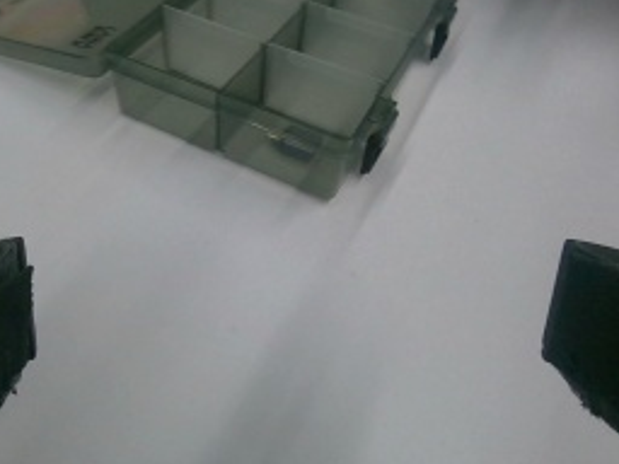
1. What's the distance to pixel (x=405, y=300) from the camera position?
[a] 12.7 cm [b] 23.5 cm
[b] 23.5 cm
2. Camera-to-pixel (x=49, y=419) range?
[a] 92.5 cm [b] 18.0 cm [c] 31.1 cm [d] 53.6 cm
[b] 18.0 cm
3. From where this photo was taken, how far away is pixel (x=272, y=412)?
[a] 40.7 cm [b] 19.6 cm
[b] 19.6 cm
